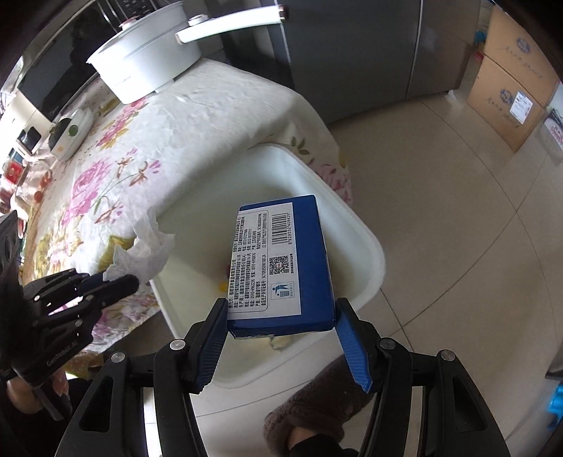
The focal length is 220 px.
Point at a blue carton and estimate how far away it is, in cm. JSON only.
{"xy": [280, 288], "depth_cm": 11.2}
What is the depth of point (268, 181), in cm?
29.8
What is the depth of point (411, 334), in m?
0.38
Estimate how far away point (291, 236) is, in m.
0.13
